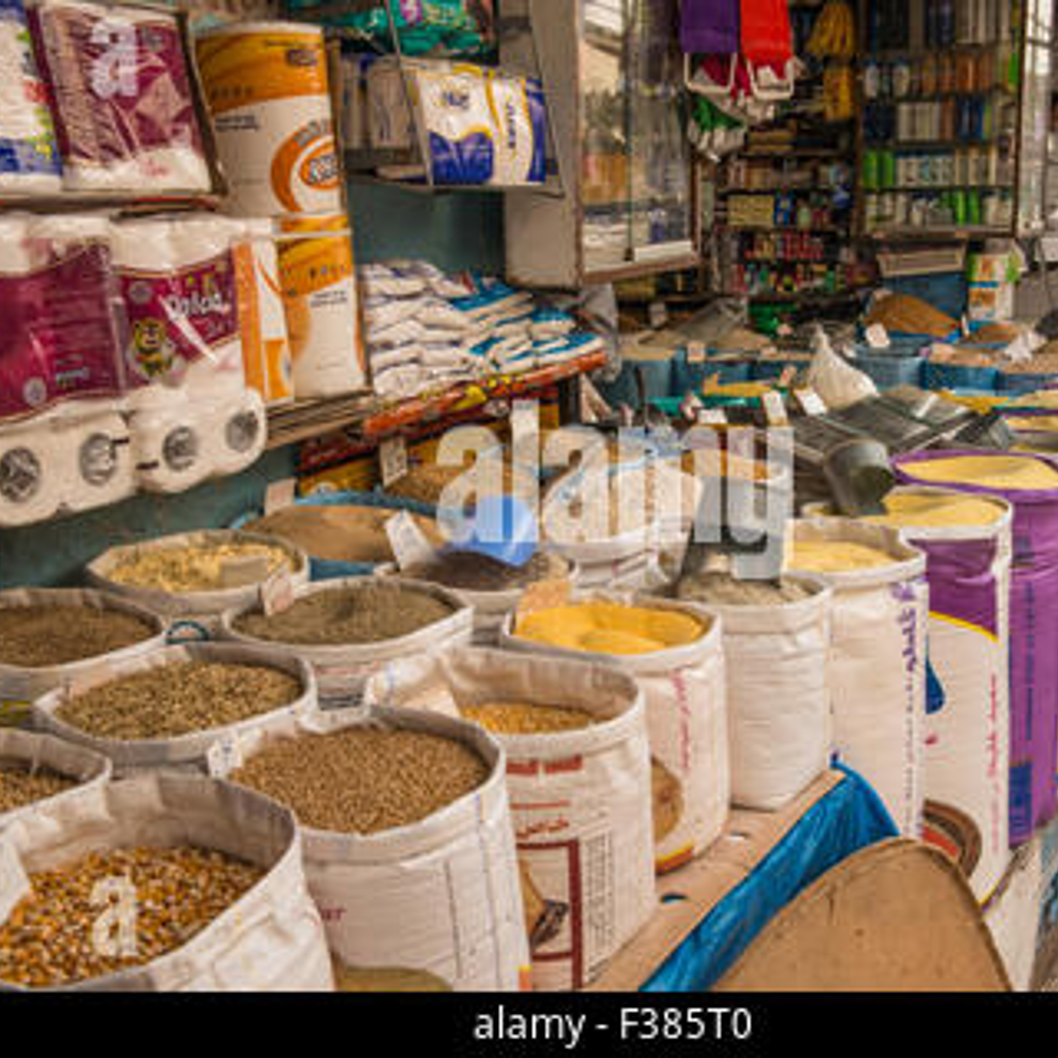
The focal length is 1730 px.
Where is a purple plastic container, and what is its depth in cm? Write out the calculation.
Position in the image: (1029, 633)
Opposite edges: (1010, 454), (1046, 821)
Size in the image = sqrt((1046 - 1010)^2 + (821 - 454)^2) = 369 px
Actual size: about 74.8 cm
Depth = focal length * actual size / size in the image = 1730 * 74.8 / 369 = 350.7 cm
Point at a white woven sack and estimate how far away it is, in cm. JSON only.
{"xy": [176, 821], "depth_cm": 190.6}
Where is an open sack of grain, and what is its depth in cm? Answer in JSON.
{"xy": [166, 884], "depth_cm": 181.1}
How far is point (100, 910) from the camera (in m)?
1.76
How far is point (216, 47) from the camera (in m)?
2.83
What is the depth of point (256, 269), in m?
2.78
